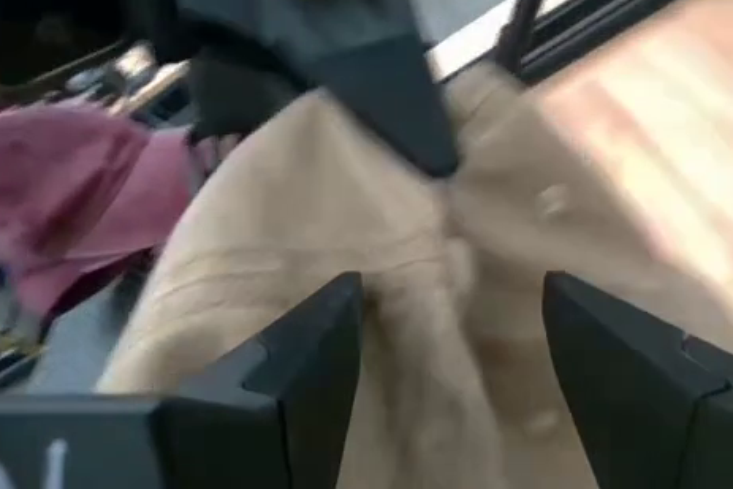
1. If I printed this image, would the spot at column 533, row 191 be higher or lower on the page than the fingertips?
higher
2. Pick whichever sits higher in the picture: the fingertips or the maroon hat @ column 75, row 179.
the maroon hat @ column 75, row 179
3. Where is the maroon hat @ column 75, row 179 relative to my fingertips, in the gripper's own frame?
left 26.0 cm, down 5.3 cm and forward 26.3 cm
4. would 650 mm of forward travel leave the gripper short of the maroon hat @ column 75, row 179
no
